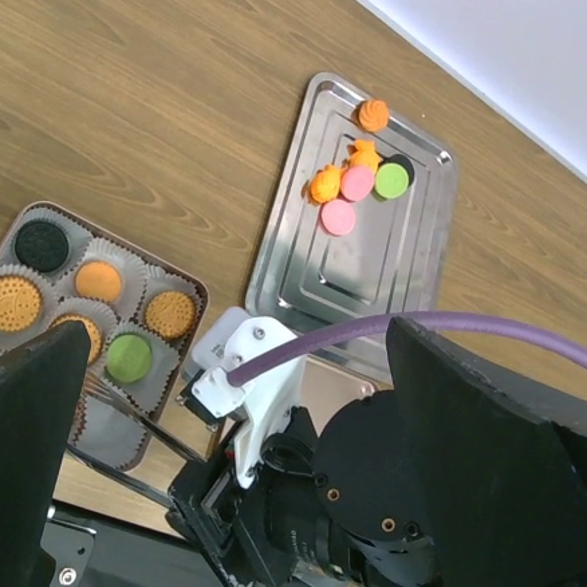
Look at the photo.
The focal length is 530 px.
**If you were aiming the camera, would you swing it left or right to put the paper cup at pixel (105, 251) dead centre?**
left

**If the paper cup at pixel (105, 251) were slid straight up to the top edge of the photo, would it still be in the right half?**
no

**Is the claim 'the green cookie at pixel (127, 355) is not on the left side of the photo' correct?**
no

